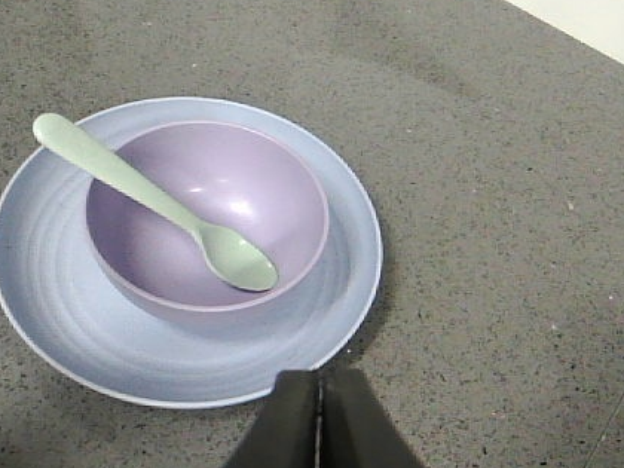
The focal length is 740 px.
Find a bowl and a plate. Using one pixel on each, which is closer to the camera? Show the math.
Bowl: at (229, 173), depth: about 45.6 cm
Plate: at (131, 355), depth: about 38.6 cm
Depths: 38.6 < 45.6
Answer: plate
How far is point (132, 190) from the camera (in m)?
0.396
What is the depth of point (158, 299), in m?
0.356
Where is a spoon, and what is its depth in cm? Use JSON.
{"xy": [232, 256], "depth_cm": 42.9}
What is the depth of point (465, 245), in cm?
48.2
